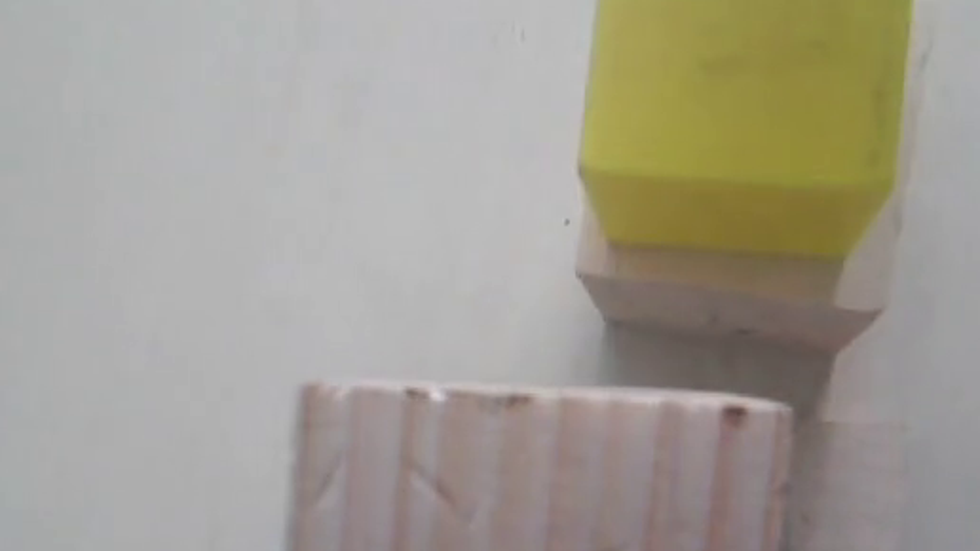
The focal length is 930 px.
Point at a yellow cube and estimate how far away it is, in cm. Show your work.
Position in the image: (743, 94)
Endpoints: (588, 90), (899, 110)
Span in pixels = √((899 - 588)² + (110 - 90)²) = 312 px
Actual span ≈ 5.7 cm
Depth = focal length × actual span / span in pixels = 930 × 5.7 / 312 = 17.0 cm
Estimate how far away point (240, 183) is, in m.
0.35
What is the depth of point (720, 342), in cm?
31.1
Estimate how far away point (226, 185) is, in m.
0.35
